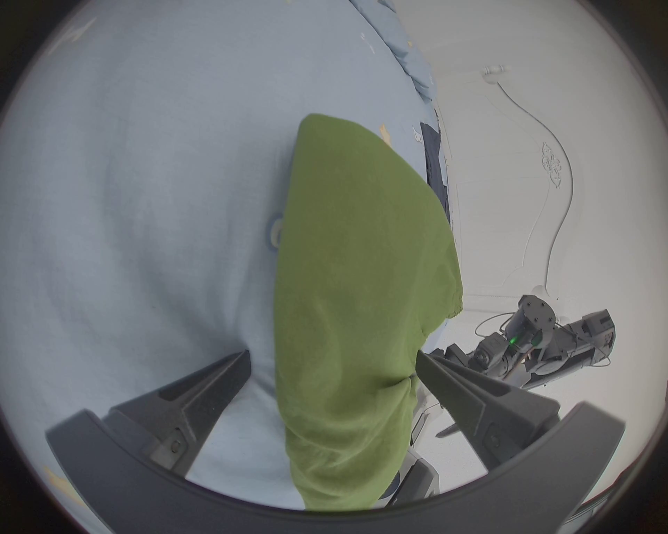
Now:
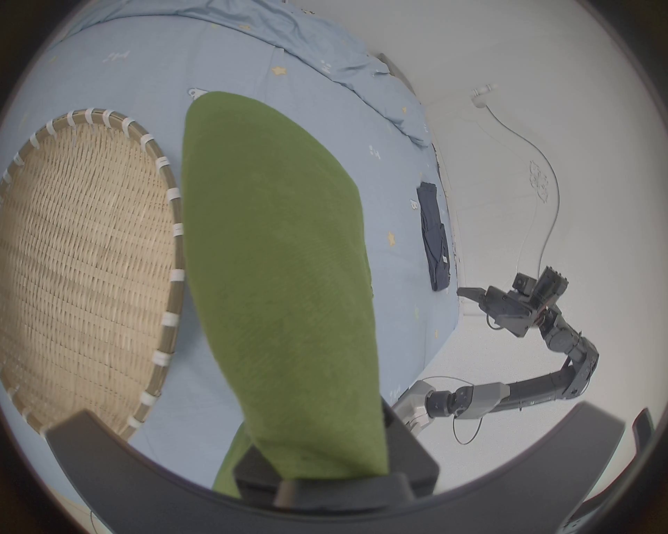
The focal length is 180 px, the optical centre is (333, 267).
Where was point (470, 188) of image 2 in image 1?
[475, 161]
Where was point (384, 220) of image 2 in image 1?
[375, 103]
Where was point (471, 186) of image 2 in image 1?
[476, 159]
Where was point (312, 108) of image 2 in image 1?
out of view
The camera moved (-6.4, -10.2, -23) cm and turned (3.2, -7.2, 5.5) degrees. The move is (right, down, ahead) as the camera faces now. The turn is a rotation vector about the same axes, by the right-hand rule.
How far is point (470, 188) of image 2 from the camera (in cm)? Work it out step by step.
Match in image 1: (475, 161)
Lens distortion: too large to triangulate
Estimated depth ~ 83.4 cm
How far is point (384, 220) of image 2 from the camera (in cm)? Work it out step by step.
Match in image 1: (375, 103)
Lens distortion: too large to triangulate
Estimated depth ~ 42.3 cm
